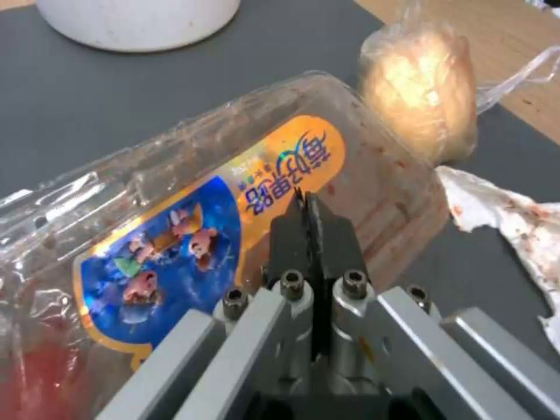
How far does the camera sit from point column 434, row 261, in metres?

0.16 m

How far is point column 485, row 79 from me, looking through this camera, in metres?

0.27 m

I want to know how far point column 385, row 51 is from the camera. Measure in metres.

0.19 m

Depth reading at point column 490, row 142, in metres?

0.22 m

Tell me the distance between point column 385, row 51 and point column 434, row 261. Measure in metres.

0.11 m

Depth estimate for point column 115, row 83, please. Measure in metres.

0.22 m

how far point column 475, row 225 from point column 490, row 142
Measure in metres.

0.08 m

